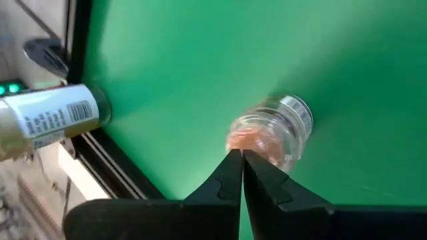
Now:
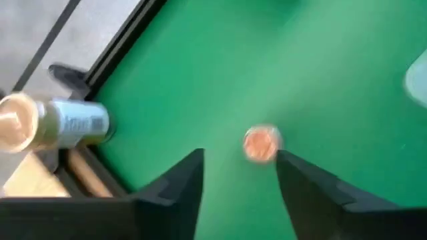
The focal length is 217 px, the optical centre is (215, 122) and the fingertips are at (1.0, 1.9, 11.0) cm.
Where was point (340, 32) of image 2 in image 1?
out of view
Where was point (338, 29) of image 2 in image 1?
out of view
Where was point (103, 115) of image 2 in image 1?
[87, 97]
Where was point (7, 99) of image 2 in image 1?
out of view
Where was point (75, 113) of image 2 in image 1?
[38, 110]
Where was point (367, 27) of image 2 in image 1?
out of view
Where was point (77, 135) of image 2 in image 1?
[56, 132]
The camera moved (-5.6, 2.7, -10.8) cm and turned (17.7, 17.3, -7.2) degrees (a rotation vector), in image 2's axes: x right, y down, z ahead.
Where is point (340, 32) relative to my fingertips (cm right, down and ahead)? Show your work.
In image 1: out of view, so can't triangulate
Depth by eye: about 24.3 cm
Right of the camera: about 14.2 cm
Down from the camera: about -10.2 cm
From the fingertips = (right, down, depth) - fingertips = (14.2, -10.2, 24.3) - (1.0, 1.9, 11.0) = (13.2, -12.1, 13.3) cm
Between the fingers? no
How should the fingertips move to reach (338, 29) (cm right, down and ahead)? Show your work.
In image 1: out of view, so can't triangulate
Depth by eye: about 24.4 cm
Right of the camera: about 14.0 cm
Down from the camera: about -10.6 cm
From the fingertips = (right, down, depth) - fingertips = (14.0, -10.6, 24.4) - (1.0, 1.9, 11.0) = (13.0, -12.5, 13.4) cm
Between the fingers? no
